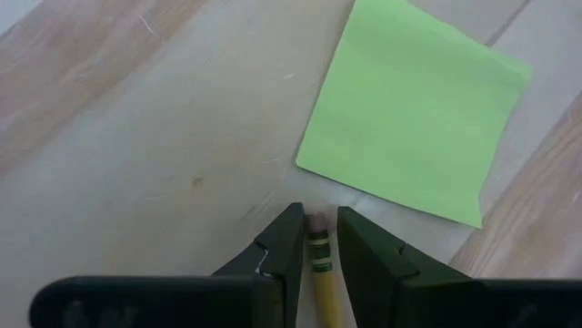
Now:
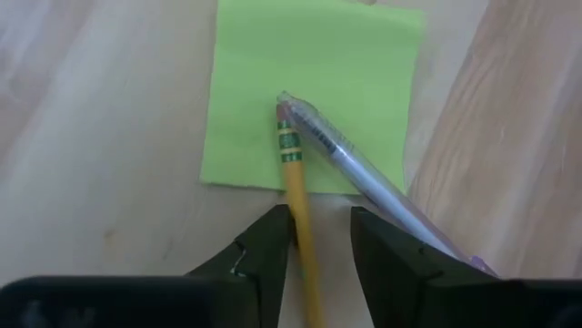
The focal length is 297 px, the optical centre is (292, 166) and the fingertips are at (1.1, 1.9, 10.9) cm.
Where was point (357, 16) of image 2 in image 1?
[476, 54]
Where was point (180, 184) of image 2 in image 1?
[276, 159]
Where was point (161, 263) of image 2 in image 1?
[238, 223]
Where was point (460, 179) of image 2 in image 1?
[527, 228]
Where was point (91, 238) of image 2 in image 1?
[180, 180]
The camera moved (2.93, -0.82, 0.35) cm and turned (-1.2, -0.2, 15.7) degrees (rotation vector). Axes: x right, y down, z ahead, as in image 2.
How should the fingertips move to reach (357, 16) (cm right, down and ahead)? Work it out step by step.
Same point in image 1: (476, 54)
Lens distortion: small
Without the rotation = (476, 54) rotated by (1.2, 0.2, -15.7) degrees = (441, 0)
Parallax in x = 441 − 357 = 84 px
Pixels from centre = 441 − 292 = 149 px
Depth = (focal length × move right − pixels from centre × move ahead) ÷ parallax = (297 × 2.93 − 149 × 0.35) ÷ 84 = (870.21 − 52.15) ÷ 84 = 818.06 ÷ 84 = 9.7 cm
Right of the camera = (x − centre x) × depth ÷ focal length = (357 − 292) × 9.7 ÷ 297 = 2.1 cm
Down from the camera = (y − centre y) × depth ÷ focal length = (16 − 166) × 9.7 ÷ 297 = -4.9 cm
From the fingertips = (right, down, depth) − fingertips = (2.1, -4.9, 9.7) − (1.1, 1.9, 10.9) = (1.0, -6.8, -1.2) cm
Would the fingertips close on that exact spot? no
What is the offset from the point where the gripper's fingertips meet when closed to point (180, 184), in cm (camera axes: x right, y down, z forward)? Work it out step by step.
Same point in image 1: (276, 159)
Lens distortion: small
Without the rotation = (276, 159) rotated by (1.2, 0.2, -15.7) degrees = (275, 157)
Parallax in x = 275 − 180 = 95 px
Pixels from centre = 275 − 292 = -17 px
Depth = (focal length × move right − pixels from centre × move ahead) ÷ parallax = (297 × 2.93 − (-17) × 0.35) ÷ 95 = (870.21 − (-5.95)) ÷ 95 = 876.16 ÷ 95 = 9.2 cm
Right of the camera = (x − centre x) × depth ÷ focal length = (180 − 292) × 9.2 ÷ 297 = -3.5 cm
Down from the camera = (y − centre y) × depth ÷ focal length = (184 − 166) × 9.2 ÷ 297 = 0.6 cm
From the fingertips = (right, down, depth) − fingertips = (-3.5, 0.6, 9.2) − (1.1, 1.9, 10.9) = (-4.6, -1.3, -1.7) cm
Would the fingertips close on that exact spot? maybe
